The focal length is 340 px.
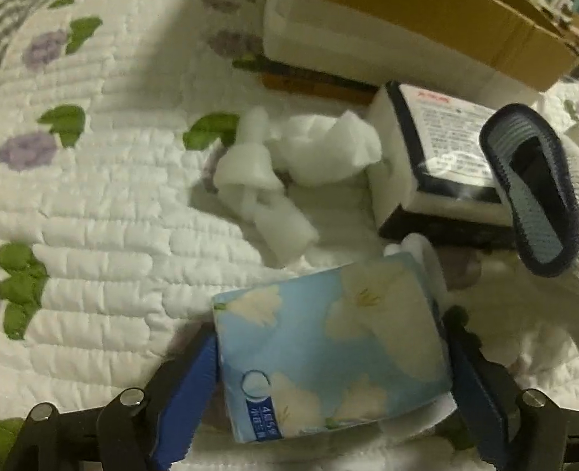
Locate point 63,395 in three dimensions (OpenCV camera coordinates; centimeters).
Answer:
(-9.1, 6.1, 10.2)

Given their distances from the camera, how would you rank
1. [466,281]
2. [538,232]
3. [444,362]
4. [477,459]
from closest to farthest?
[538,232]
[444,362]
[477,459]
[466,281]

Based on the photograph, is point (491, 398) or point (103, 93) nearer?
point (491, 398)

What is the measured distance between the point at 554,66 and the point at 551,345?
19.3cm

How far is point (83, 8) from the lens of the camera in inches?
7.90

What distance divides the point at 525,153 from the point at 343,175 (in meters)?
0.090

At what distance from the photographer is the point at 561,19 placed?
131.4cm

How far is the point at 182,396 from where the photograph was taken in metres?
0.082

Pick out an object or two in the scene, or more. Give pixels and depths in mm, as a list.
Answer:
- tissue pack [328, 350]: 102 mm

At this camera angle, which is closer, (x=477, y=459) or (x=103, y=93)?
(x=477, y=459)

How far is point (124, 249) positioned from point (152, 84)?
114mm

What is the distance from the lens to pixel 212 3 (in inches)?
9.54

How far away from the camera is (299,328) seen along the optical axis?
10.6 cm

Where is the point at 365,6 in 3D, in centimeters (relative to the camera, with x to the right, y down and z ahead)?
(3.6, -12.0, 14.6)

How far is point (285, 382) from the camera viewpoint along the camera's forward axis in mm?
100

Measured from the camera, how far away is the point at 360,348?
0.100 metres

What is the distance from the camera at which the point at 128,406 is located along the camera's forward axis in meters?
0.072

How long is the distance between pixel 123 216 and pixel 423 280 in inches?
5.04
